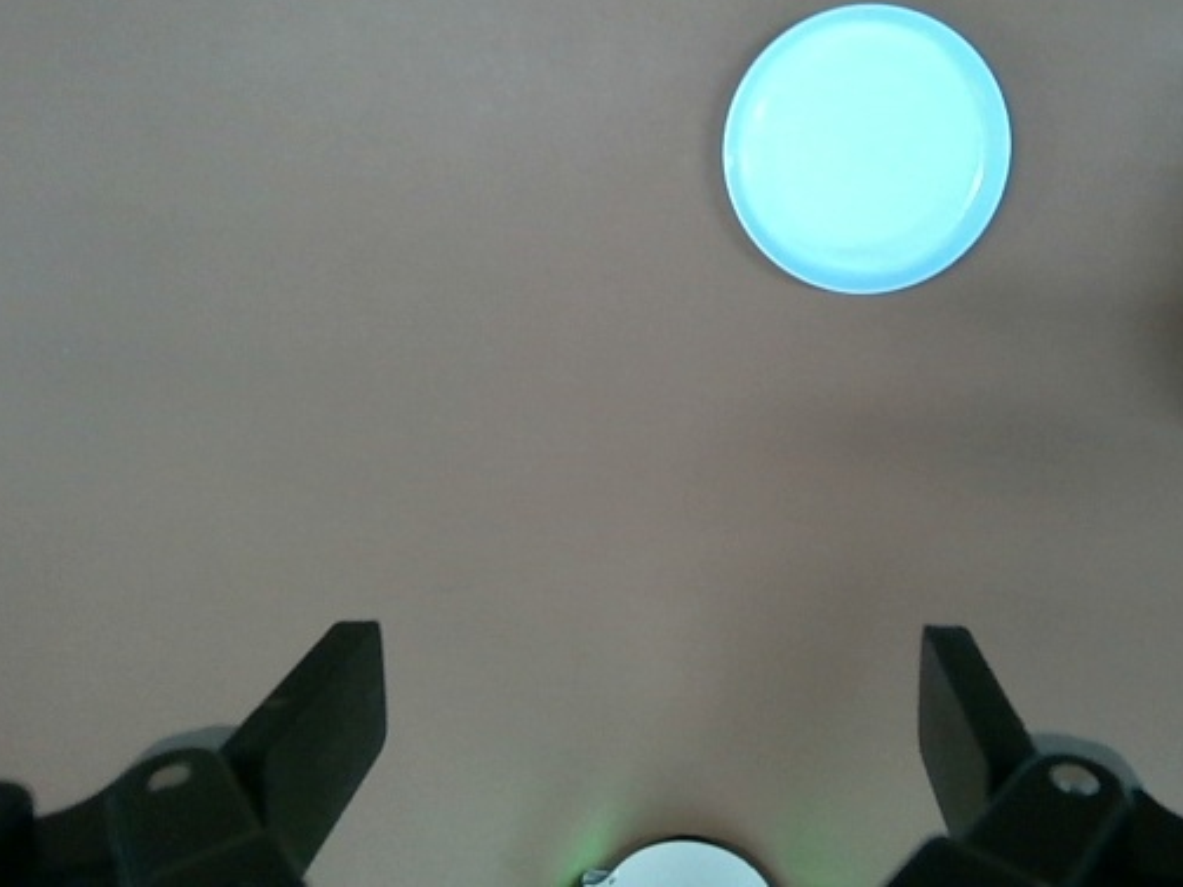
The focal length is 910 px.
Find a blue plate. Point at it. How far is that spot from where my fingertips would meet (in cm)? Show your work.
Where the fingertips would meet: pixel (651, 677), depth ~ 16.4 cm
Blue plate: pixel (866, 144), depth ~ 60.5 cm
Forward = object depth - fingertip depth = 60.5 - 16.4 = 44.1 cm
Right of the fingertips ~ 11.5 cm
Down from the fingertips ~ -18.7 cm
Straight-line distance = sqrt(forward**2 + right**2 + down**2) = sqrt(44.1**2 + 11.5**2 + (-18.7)**2) = 49.3 cm
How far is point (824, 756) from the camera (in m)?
0.70
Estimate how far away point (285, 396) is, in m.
0.67
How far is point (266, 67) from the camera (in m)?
0.63
